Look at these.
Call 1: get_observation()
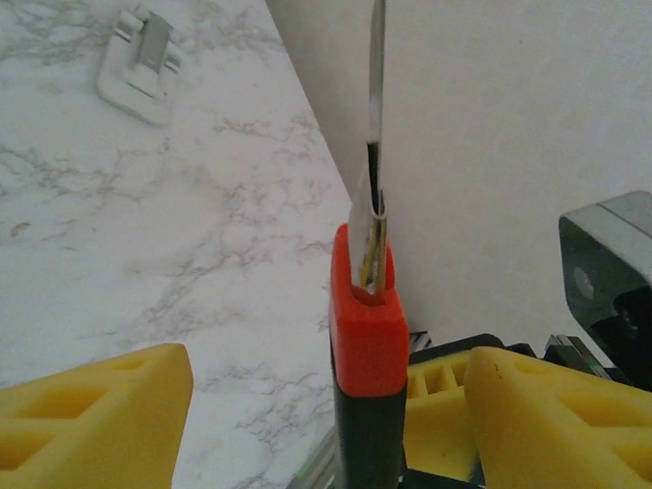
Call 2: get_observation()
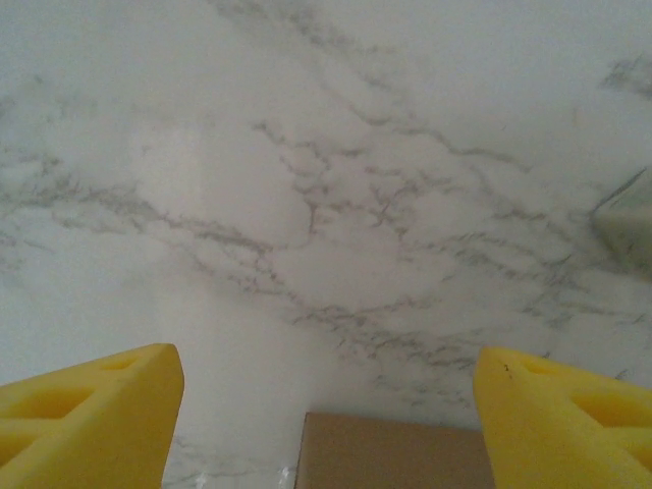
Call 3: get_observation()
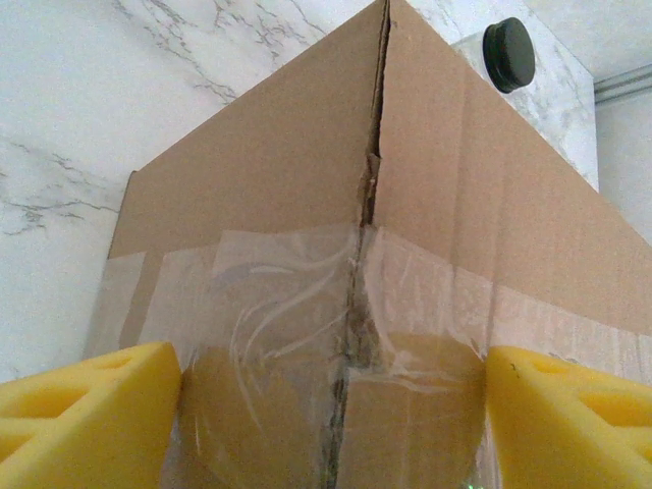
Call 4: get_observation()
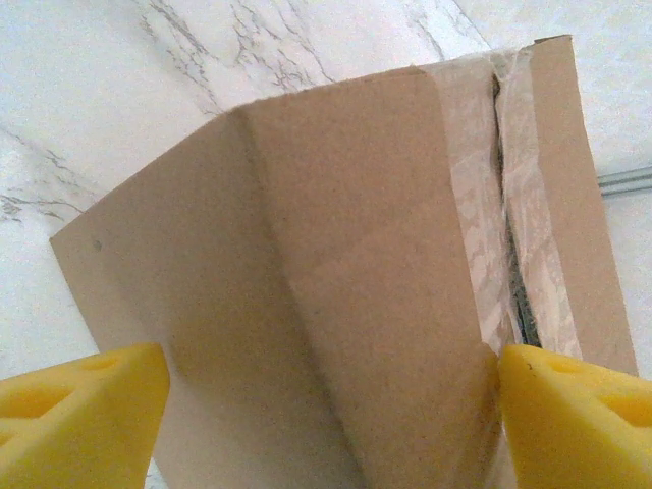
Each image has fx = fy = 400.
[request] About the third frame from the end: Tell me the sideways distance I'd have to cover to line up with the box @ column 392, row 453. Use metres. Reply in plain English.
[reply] 0.027 m right, roughly.
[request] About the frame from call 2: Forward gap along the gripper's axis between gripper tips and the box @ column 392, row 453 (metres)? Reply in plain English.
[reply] 0.032 m ahead.
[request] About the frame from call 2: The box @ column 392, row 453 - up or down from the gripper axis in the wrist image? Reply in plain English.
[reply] I'd say down.
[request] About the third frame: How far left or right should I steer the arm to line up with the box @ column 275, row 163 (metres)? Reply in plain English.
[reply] 0.013 m left or so.
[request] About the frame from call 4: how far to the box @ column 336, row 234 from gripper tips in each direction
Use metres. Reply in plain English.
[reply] Go 0.001 m right, 0.042 m up and 0.012 m back.
